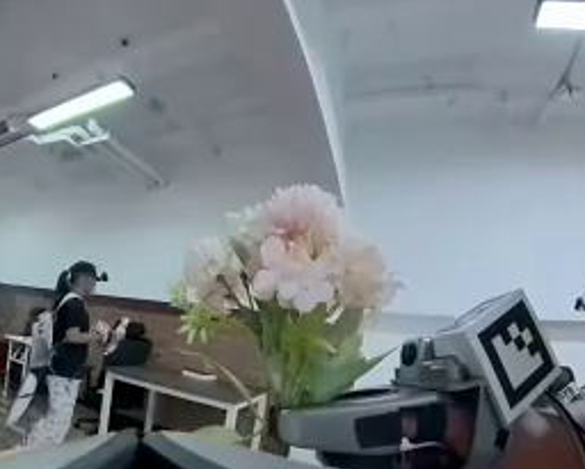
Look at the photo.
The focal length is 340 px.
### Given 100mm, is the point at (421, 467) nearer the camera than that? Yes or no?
No

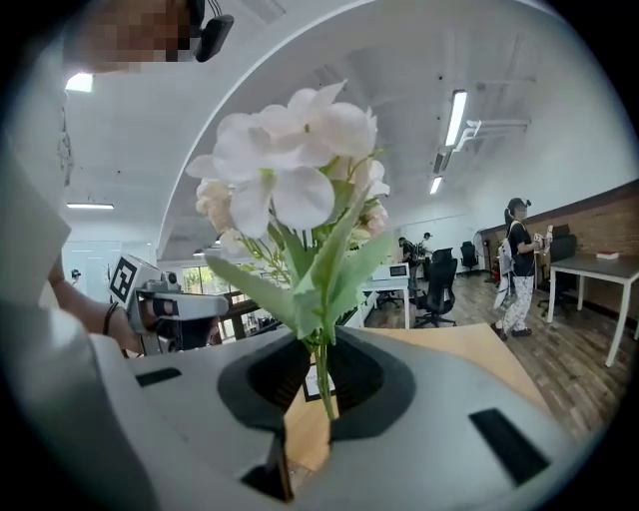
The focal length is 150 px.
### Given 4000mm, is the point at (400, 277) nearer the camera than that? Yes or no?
Yes

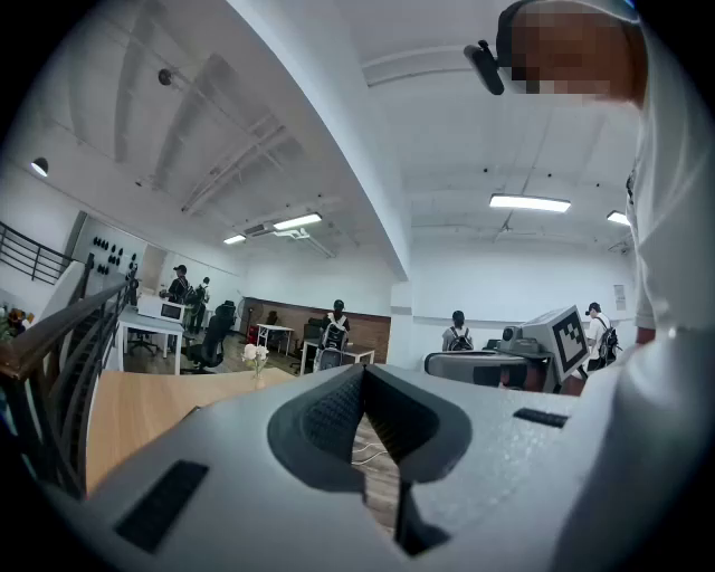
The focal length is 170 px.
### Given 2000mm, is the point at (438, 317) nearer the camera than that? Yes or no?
No

